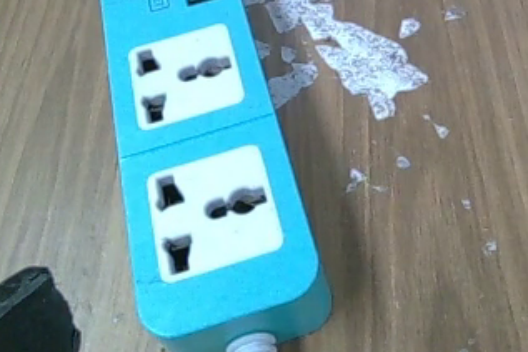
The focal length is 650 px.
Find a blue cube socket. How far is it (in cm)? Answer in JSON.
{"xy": [227, 267], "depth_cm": 17.0}
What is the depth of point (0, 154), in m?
0.23
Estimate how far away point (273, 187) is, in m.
0.18
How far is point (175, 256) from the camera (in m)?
0.18
